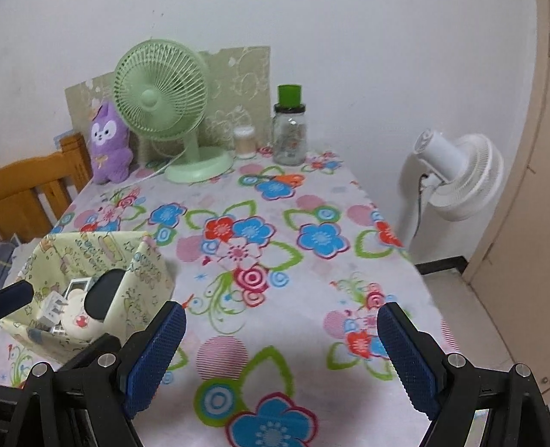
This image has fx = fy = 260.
Q: Tell me by how much the spot at x=383, y=44 is farther from the camera than the spot at x=360, y=262. Tell me briefly.
A: 7.8 inches, approximately.
Q: Tell me by how much the spot at x=88, y=197 is farther from the camera than the spot at x=191, y=289. Tell me briefly.
A: 8.9 inches, approximately.
Q: Tell me by how much the spot at x=177, y=298 is farther from the camera than the spot at x=336, y=437. Tell me briefly.
A: 5.5 inches, approximately.
Q: Compute the norm of the vector from the spot at x=337, y=423 to the spot at x=383, y=44. Tell me briefly.
A: Looks like 32.5 inches.
Q: Please compute the straight-line distance between the spot at x=360, y=262 and the spot at x=177, y=298. Tell me briefly.
A: My estimate is 10.3 inches.
